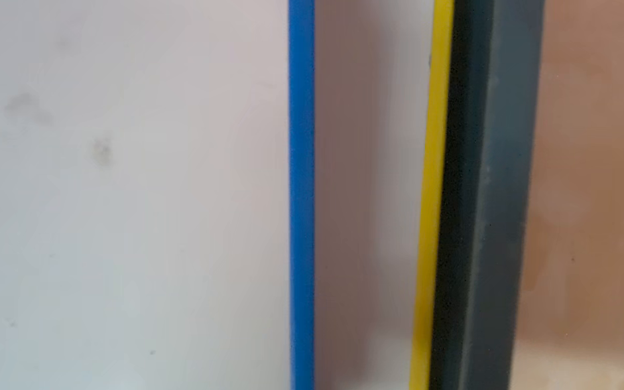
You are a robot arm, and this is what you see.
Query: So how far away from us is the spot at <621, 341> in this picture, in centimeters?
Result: Depth: 11.9 centimeters.
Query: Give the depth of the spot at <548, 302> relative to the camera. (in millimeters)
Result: Looks like 128 millimeters.
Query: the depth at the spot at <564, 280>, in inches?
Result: The camera is 5.0 inches from the spot at <564, 280>.
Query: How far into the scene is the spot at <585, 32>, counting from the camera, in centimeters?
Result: Estimated at 12.8 centimeters.
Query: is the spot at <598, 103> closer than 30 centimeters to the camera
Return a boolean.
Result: True
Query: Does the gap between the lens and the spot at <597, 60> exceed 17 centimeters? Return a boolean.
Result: False
